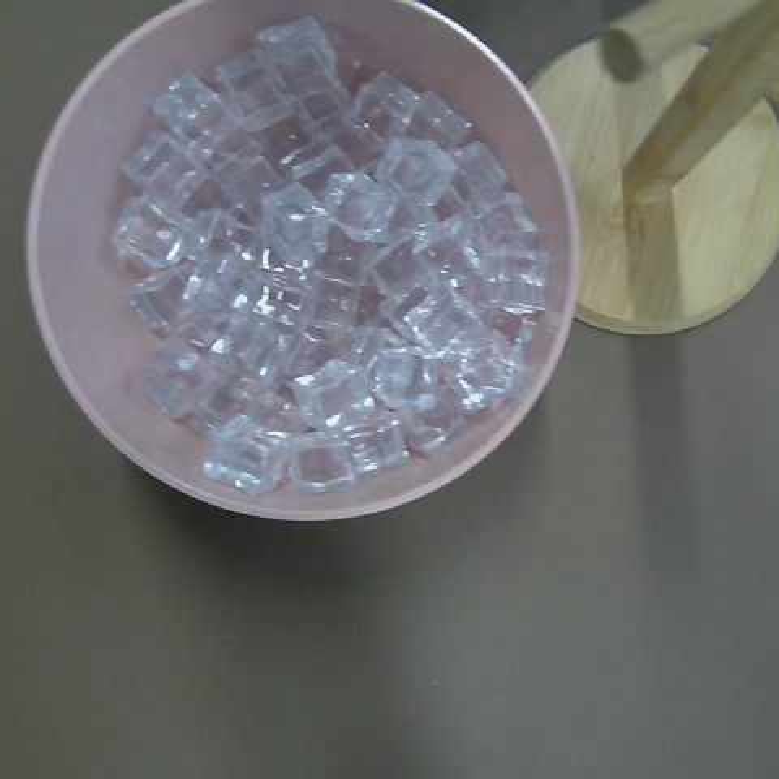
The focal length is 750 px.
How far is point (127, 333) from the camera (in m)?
0.304
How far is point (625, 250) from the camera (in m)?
0.370
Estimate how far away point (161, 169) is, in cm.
30.7
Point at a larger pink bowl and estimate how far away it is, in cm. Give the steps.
Position in the image: (99, 344)
Edges: (28, 260), (578, 260)
Size in the image = 578 - 28 = 550 px
Real size ≈ 19.7 cm
Depth = focal length · real size / size in the image = 750 · 19.7 / 550 = 26.9 cm
